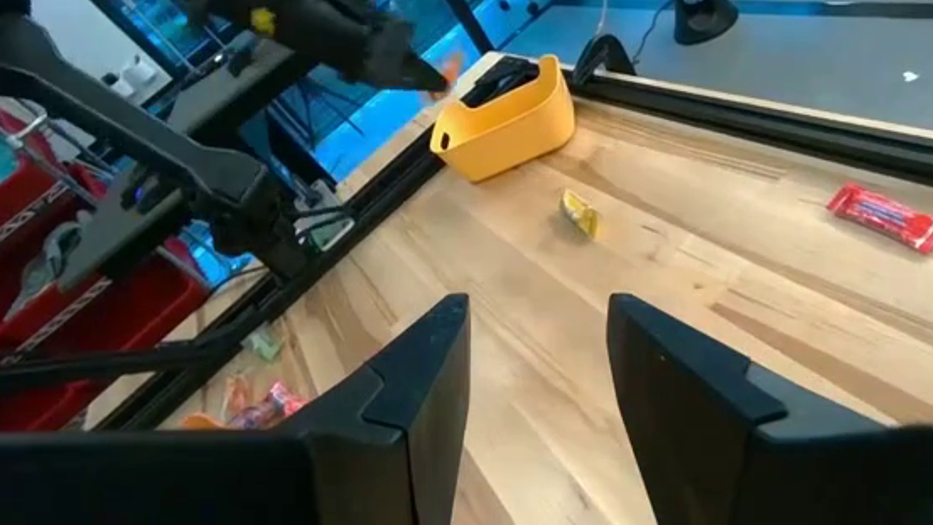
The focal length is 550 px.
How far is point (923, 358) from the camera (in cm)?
27.2
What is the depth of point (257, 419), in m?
0.522
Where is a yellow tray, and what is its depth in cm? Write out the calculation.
Location: (490, 137)
Endpoints: (439, 156), (569, 93)
Apparent span = sqrt((569 - 439)**2 + (156 - 93)**2) = 144 px
Physical span ~ 14.7 cm
Depth = focal length * physical span / apparent span = 550 * 14.7 / 144 = 56.1 cm
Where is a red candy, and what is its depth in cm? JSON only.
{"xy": [920, 230], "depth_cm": 31.1}
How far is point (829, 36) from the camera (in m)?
1.793
